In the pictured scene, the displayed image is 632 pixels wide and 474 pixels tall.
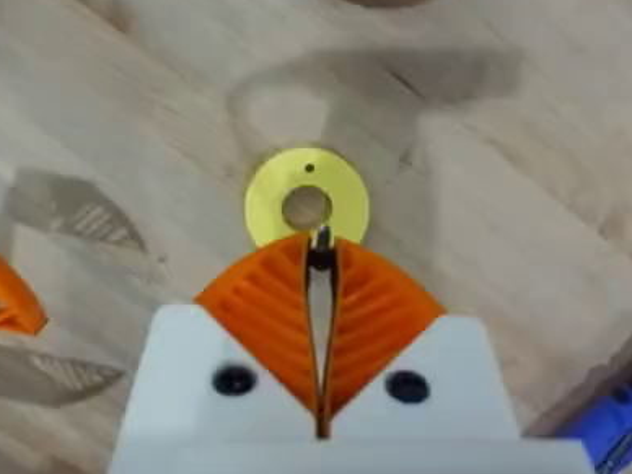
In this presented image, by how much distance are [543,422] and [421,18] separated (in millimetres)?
332

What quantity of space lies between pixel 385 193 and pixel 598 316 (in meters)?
0.197

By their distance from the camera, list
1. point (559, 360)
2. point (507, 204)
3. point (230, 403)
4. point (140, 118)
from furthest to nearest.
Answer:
point (559, 360), point (507, 204), point (140, 118), point (230, 403)

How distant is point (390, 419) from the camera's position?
125 mm

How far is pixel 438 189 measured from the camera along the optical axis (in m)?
0.437

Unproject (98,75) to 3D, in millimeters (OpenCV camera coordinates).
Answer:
(-150, -111, 401)

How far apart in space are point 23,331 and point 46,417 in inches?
9.04

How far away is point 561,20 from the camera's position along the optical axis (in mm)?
409

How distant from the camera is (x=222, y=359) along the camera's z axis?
146 mm

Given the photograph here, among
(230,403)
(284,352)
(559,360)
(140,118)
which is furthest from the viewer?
(559,360)

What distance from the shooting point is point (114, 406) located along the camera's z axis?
469mm

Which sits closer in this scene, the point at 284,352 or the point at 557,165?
the point at 284,352

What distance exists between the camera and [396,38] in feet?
1.332

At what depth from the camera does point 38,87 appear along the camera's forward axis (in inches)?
15.79

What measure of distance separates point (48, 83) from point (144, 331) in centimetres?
19.2

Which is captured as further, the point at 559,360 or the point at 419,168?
the point at 559,360

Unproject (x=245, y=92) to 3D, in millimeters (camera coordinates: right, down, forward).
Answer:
(-49, -101, 410)

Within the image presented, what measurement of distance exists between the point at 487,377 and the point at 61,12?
1.231ft

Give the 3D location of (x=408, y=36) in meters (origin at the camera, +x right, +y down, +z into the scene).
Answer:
(0.063, -0.138, 0.406)

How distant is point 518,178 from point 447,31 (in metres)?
0.118

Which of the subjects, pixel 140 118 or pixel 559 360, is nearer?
pixel 140 118

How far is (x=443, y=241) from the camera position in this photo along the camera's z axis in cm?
44.8

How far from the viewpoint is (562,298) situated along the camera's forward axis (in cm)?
46.6
